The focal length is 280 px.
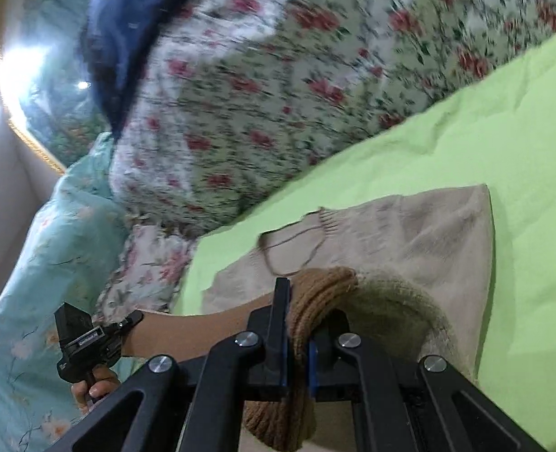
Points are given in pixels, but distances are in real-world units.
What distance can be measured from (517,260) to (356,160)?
0.858 feet

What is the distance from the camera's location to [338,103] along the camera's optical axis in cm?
34.6

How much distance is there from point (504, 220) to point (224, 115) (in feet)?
1.31

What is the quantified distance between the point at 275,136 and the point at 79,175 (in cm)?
77.7

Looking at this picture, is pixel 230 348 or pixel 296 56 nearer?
pixel 230 348

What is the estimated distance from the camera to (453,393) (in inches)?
2.05

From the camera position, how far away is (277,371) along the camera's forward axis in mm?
73

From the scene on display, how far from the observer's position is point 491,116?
214 millimetres

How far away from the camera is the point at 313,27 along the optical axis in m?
0.28

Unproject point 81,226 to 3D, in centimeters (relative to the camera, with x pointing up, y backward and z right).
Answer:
(-0.9, -67.8, -58.4)

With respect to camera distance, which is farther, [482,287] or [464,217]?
[464,217]

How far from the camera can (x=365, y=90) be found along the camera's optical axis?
31.9 centimetres

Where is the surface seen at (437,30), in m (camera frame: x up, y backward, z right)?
(0.232, -0.231, 0.189)

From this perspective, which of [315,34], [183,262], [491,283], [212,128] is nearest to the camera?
[491,283]

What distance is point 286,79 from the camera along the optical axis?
342 mm

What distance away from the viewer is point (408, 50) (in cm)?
26.2

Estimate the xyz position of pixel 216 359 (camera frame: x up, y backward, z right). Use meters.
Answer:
(-0.038, -0.072, -0.018)

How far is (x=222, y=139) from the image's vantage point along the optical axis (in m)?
0.45

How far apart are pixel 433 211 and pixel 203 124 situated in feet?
1.21

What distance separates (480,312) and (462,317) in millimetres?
15

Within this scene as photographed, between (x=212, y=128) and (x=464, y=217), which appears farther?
(x=212, y=128)

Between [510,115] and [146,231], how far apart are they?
85.5 cm

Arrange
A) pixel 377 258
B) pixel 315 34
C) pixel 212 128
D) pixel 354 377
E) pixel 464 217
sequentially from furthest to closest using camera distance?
1. pixel 212 128
2. pixel 315 34
3. pixel 377 258
4. pixel 464 217
5. pixel 354 377
